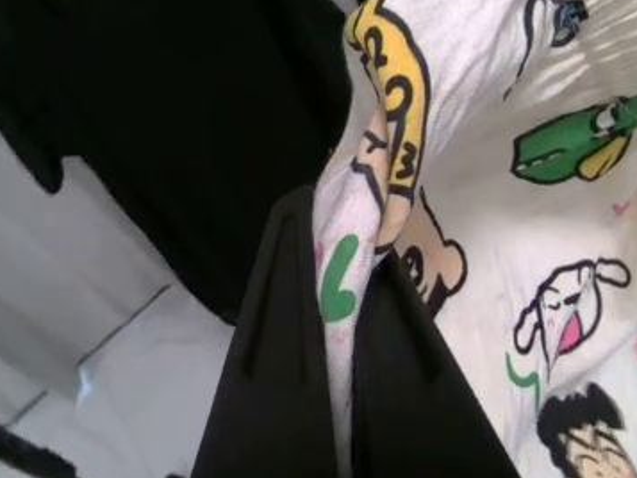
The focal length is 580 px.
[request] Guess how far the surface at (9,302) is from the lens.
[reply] 134 cm
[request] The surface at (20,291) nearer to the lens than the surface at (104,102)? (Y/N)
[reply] N
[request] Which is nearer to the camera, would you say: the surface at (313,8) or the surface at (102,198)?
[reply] the surface at (313,8)
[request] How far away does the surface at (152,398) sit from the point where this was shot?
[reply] 139 cm
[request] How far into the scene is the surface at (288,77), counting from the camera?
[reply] 51 cm
